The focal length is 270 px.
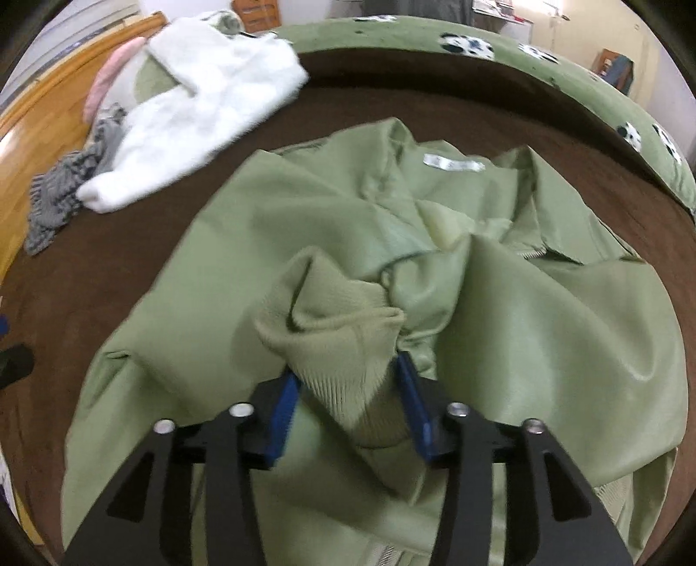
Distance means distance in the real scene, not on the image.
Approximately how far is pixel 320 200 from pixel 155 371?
0.190 metres

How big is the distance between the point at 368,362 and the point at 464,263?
84mm

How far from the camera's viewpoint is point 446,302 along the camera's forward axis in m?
0.140

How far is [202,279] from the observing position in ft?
0.655

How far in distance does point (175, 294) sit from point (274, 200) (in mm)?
124

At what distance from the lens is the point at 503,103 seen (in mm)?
339

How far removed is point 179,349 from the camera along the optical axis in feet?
0.550

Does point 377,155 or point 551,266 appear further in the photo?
point 377,155

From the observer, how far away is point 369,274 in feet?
0.567

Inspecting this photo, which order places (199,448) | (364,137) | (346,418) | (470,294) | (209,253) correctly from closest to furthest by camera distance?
(199,448) < (346,418) < (470,294) < (209,253) < (364,137)

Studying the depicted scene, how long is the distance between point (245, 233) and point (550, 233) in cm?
27.4

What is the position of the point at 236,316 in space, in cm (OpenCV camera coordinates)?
(-7.9, 1.8, 18.3)

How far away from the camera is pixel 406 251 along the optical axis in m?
0.175

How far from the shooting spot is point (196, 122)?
33.5cm

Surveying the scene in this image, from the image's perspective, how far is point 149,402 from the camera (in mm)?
149

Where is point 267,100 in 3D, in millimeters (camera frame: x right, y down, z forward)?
(-126, -305, 337)

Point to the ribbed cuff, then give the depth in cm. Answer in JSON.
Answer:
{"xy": [339, 322], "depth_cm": 10.9}
